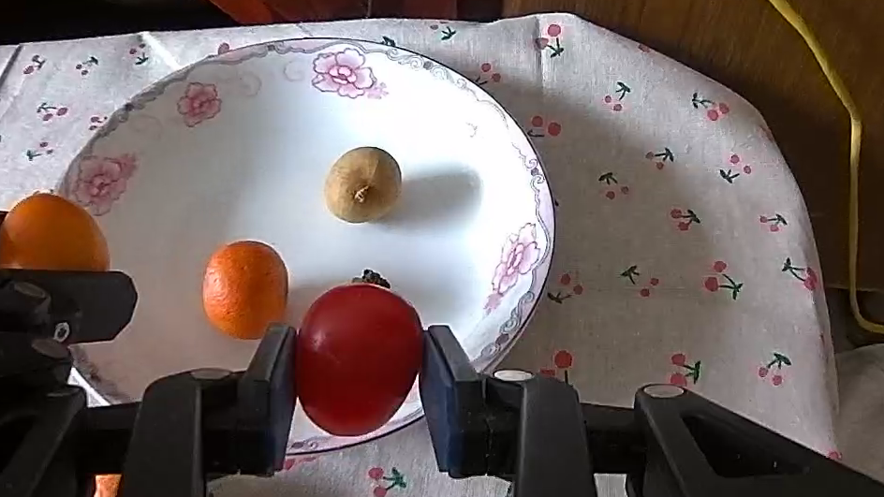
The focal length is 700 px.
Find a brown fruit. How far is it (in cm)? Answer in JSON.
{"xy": [362, 184], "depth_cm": 25.0}
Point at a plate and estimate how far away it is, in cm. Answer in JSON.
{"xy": [520, 184], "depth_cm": 24.4}
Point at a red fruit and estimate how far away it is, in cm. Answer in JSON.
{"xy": [358, 358], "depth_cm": 13.3}
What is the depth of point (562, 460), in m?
0.07
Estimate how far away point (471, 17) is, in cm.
43.6
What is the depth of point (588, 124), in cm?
28.5
